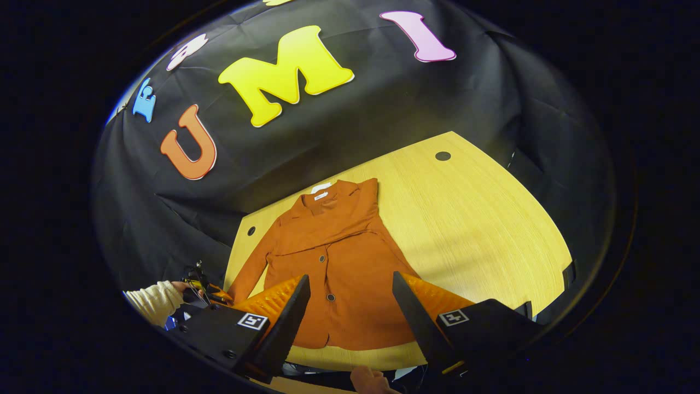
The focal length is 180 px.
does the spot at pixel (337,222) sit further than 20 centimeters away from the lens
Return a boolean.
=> true
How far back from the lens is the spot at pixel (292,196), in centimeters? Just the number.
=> 75.8
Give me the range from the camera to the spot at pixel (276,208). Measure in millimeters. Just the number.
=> 753
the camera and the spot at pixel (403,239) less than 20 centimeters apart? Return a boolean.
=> false
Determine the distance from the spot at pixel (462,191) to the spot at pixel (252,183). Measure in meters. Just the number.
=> 0.744
